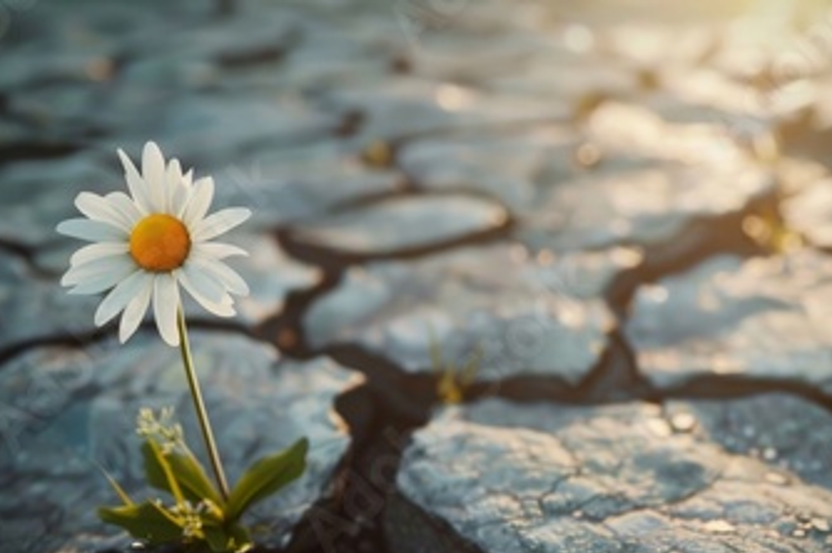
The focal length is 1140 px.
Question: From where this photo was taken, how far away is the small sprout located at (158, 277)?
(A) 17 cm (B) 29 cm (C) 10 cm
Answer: B

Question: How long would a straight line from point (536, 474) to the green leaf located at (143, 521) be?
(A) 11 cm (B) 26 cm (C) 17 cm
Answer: A

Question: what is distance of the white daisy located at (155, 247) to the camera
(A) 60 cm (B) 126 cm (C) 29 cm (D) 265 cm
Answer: C

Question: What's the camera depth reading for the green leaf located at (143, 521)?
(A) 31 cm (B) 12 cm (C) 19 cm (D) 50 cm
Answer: A

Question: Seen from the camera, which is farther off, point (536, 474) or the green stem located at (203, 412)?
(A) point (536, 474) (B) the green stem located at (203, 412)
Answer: A

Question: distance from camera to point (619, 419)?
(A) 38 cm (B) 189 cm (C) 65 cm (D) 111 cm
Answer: A

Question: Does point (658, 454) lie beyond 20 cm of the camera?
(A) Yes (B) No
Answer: A

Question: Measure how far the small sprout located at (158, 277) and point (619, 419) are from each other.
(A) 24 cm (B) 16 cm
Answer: B

